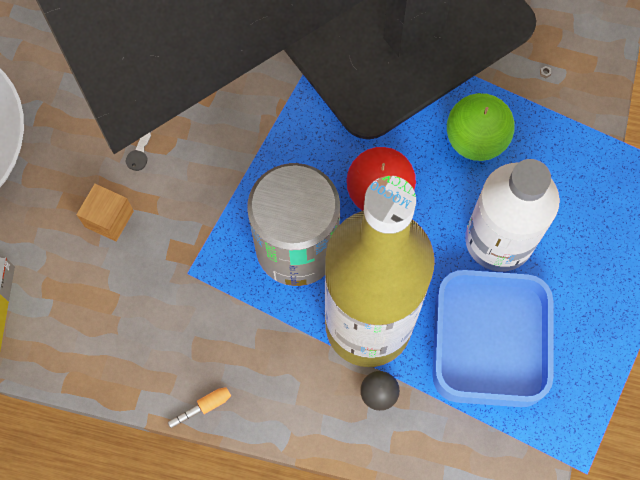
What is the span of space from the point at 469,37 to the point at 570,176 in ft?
0.541

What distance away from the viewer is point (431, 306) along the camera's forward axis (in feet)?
2.861

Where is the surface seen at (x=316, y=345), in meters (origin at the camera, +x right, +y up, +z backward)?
(-0.003, -0.092, -0.862)

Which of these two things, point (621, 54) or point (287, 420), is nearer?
point (287, 420)

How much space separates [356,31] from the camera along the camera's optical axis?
37.40 inches

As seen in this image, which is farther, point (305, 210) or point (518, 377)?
point (518, 377)

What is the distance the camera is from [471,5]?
95.9 cm

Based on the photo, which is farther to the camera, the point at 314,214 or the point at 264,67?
the point at 264,67

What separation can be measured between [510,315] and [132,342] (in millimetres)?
330

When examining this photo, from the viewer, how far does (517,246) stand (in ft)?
2.675

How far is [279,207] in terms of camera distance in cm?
78.5

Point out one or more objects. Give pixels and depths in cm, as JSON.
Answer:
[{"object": "bottle", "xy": [377, 276], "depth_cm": 65.1}, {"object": "can", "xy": [293, 222], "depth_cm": 78.1}]

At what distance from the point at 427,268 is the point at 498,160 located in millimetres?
273

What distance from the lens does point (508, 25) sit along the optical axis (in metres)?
0.951

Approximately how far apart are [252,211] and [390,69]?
23.8 centimetres

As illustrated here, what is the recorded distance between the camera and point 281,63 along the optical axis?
37.46 inches

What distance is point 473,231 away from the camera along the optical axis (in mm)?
850

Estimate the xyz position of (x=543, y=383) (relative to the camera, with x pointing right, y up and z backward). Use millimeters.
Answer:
(189, -121, -838)
